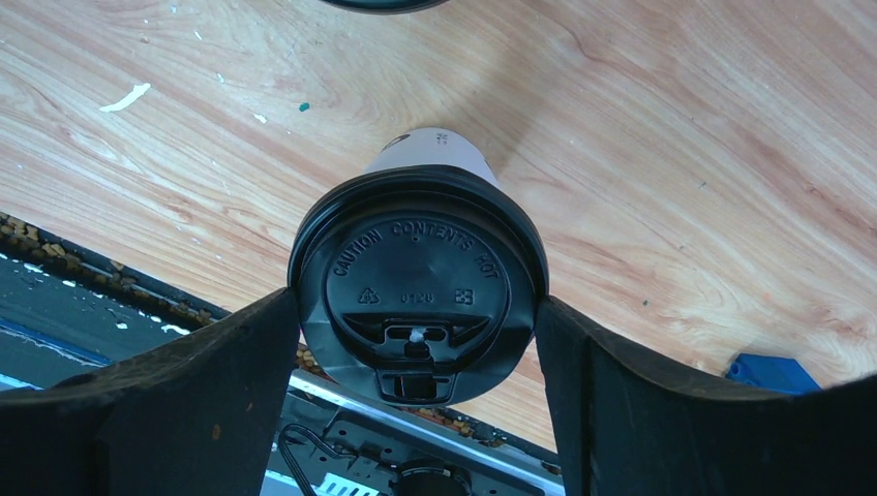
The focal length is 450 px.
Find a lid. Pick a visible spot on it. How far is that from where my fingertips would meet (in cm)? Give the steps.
Where the fingertips would meet: pixel (416, 299), depth ≈ 14.9 cm
Lid: pixel (418, 271), depth ≈ 13.7 cm
Ahead = object depth - fingertip depth = 13.7 - 14.9 = -1.2 cm
Right of the fingertips ≈ 0.1 cm
Down from the fingertips ≈ -1.0 cm
Total distance = sqrt(ahead^2 + right^2 + down^2) = sqrt((-1.2)^2 + 0.1^2 + (-1.0)^2) = 1.6 cm
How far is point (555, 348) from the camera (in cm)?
11.7
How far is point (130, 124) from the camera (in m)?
0.24
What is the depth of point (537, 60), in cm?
21.4
